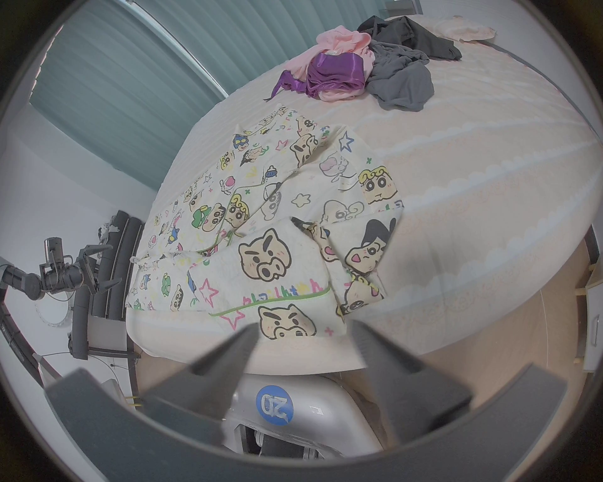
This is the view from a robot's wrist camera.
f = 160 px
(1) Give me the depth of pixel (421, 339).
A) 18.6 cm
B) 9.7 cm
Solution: B
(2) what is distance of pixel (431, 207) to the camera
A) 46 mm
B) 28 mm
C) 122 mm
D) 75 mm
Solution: C
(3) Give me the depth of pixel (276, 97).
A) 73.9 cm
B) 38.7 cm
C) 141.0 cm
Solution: B
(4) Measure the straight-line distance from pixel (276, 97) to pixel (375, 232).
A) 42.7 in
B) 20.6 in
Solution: B
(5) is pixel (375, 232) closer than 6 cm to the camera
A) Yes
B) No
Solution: B
